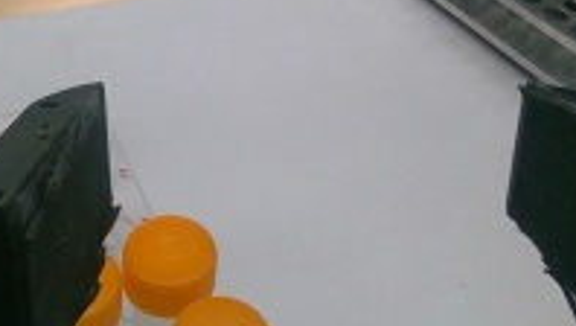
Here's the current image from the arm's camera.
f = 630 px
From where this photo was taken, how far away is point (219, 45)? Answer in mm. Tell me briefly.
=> Estimated at 410 millimetres.
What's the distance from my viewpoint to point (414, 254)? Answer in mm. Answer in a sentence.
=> It's about 310 millimetres away.
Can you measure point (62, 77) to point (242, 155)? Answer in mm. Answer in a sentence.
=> It comes to 119 millimetres.
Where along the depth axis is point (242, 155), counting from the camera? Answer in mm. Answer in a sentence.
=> That's 340 millimetres.
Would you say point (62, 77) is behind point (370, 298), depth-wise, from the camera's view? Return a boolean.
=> True
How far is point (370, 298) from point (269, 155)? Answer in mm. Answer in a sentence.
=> That's roughly 96 millimetres.
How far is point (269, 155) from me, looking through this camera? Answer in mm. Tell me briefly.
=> Approximately 343 millimetres.
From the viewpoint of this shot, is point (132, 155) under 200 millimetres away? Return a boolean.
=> False
